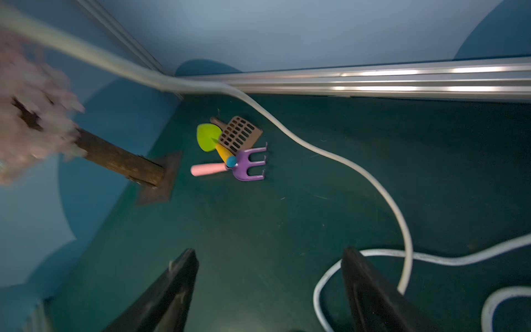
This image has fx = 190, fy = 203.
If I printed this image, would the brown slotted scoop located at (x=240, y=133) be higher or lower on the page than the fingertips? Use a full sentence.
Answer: In the image, the brown slotted scoop located at (x=240, y=133) appears higher than the fingertips.
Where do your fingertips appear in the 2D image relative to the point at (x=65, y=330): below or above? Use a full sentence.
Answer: In the 2D image, the fingertips are above the point at (x=65, y=330).
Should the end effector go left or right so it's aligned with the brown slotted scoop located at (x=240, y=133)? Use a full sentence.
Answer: From the hand's current position, the brown slotted scoop located at (x=240, y=133) is to the left.
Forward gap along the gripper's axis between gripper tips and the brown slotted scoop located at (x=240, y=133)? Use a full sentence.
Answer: For the fingertips to be even with the brown slotted scoop located at (x=240, y=133), the arm must advance 36.7 cm.
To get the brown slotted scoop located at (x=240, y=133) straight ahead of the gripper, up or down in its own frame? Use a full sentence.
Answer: To aim directly at the brown slotted scoop located at (x=240, y=133), the end effector must shift, in its own frame, down.
